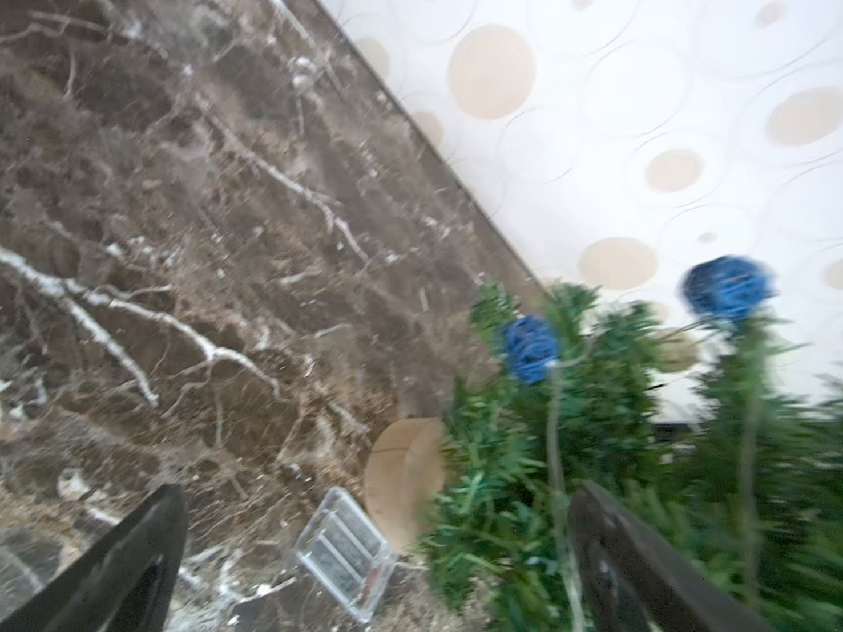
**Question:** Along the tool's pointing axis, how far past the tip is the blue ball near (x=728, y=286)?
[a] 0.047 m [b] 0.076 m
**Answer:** [b] 0.076 m

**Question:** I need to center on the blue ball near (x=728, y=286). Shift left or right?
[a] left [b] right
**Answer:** [b] right

